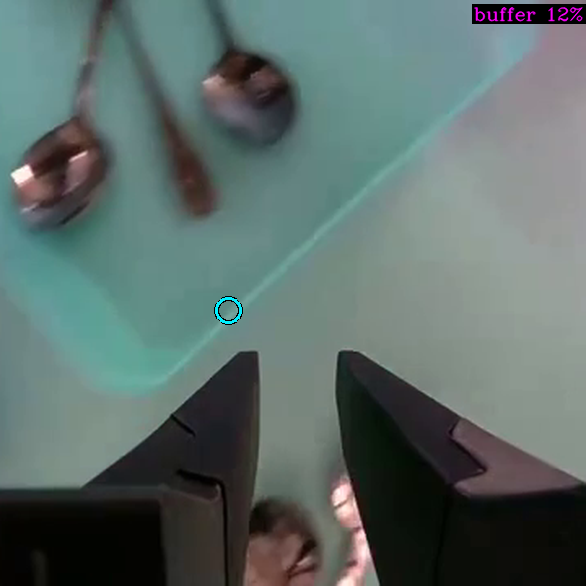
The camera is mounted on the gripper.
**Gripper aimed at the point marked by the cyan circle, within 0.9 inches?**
no

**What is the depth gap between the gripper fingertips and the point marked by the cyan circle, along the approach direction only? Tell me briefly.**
Estimated 4.5 inches.

